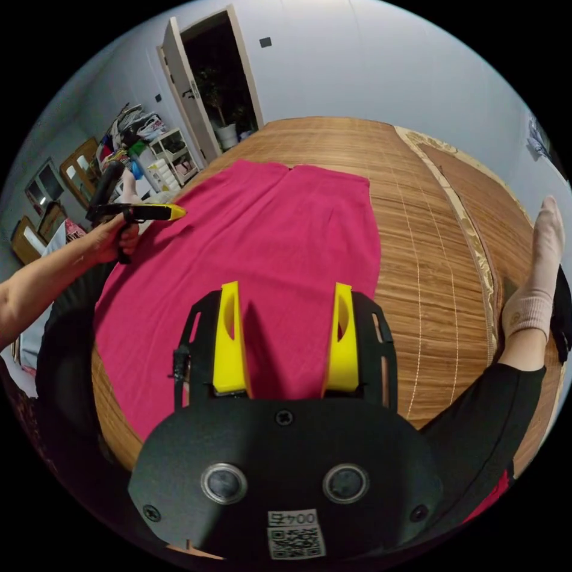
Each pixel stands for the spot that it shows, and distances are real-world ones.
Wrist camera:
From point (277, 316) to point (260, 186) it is 36.1 centimetres.
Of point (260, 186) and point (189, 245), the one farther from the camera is point (260, 186).
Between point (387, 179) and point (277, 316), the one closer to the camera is point (277, 316).
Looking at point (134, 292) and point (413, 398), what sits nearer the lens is point (413, 398).
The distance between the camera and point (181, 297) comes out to 28.2 centimetres.
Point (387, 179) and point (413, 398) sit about 53.0 centimetres from each other.
